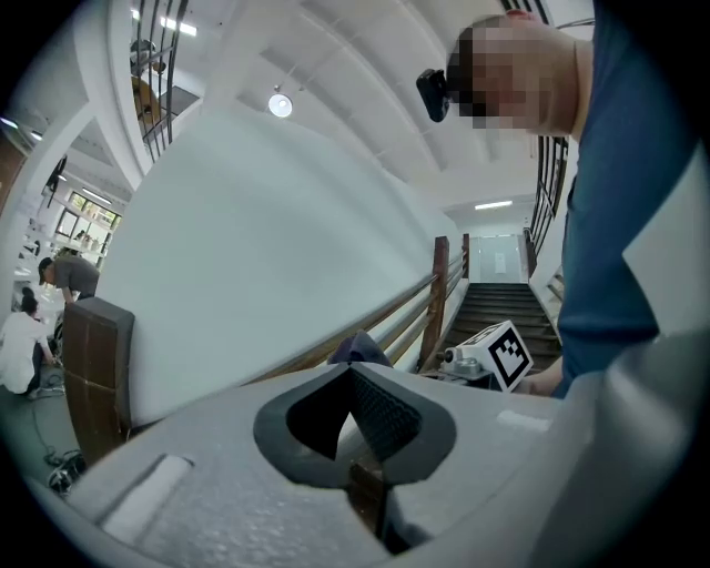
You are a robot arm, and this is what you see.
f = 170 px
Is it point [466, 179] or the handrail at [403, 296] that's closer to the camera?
the handrail at [403, 296]

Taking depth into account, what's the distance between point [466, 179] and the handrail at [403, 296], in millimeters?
4430 mm

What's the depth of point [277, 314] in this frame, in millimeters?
564 mm

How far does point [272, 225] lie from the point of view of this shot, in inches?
21.4 in

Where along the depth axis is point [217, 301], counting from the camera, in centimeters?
42.2 cm

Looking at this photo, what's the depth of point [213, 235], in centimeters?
40.5 cm

